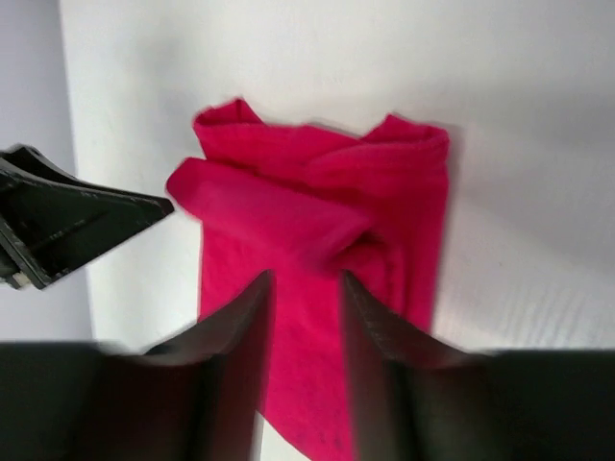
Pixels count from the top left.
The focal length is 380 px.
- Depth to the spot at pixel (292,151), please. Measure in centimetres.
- 23.9 cm
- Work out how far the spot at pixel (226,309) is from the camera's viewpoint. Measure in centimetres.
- 10.1 cm
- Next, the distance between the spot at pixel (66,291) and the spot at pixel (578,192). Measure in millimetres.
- 852 mm
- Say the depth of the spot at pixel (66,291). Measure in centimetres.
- 74.6 cm
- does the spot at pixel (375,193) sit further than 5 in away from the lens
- yes
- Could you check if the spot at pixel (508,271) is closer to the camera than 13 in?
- yes
